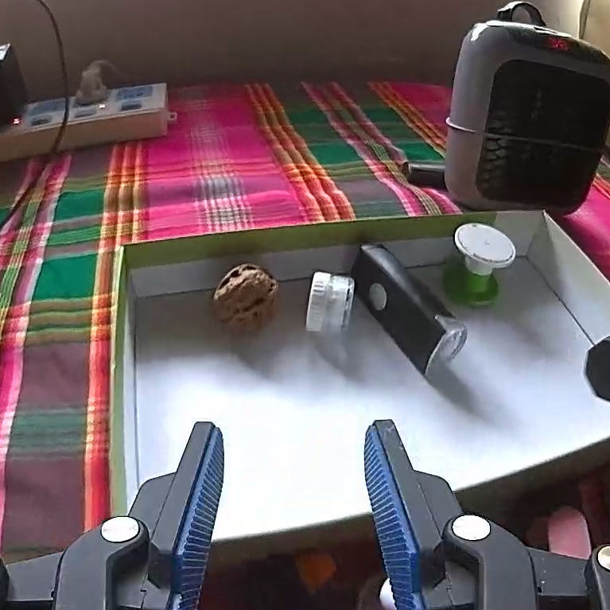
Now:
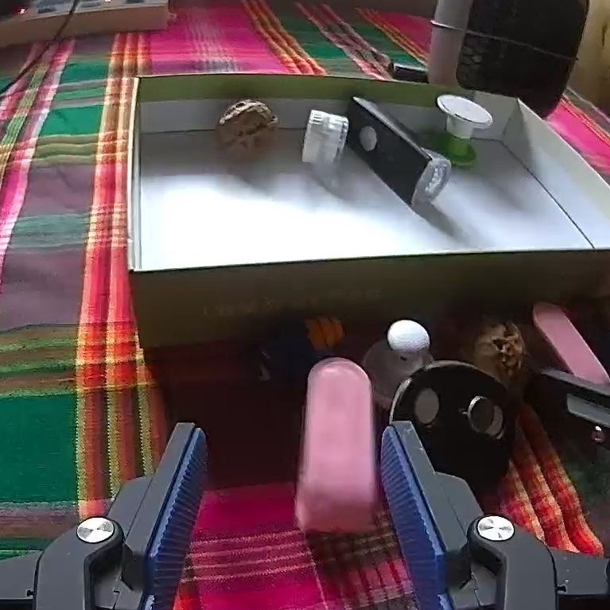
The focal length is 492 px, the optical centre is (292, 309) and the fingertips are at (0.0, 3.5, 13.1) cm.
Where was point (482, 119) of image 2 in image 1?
[503, 255]
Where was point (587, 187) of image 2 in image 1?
out of view
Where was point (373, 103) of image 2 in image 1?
[383, 250]
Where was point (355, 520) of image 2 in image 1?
out of view
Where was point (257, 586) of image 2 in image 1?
out of view
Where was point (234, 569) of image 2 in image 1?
out of view
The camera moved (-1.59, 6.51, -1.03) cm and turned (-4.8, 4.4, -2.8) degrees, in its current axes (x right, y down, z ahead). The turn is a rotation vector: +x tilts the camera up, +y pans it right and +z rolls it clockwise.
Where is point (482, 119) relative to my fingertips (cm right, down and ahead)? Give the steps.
In image 1: (503, 255)
Lens distortion: too large to triangulate
Estimated depth ~ 24.9 cm
Right of the camera ~ 10.7 cm
Down from the camera ~ -10.7 cm
From the fingertips = (right, down, depth) - fingertips = (10.7, -10.7, 24.9) - (0.0, 3.5, 13.1) = (10.7, -14.2, 11.8) cm
Between the fingers? no
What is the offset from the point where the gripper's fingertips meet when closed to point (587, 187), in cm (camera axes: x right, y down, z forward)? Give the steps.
In image 1: out of view, so can't triangulate
Estimated depth ~ 23.8 cm
Right of the camera ~ 16.8 cm
Down from the camera ~ -7.0 cm
From the fingertips = (right, down, depth) - fingertips = (16.8, -7.0, 23.8) - (0.0, 3.5, 13.1) = (16.8, -10.5, 10.7) cm
Between the fingers? no
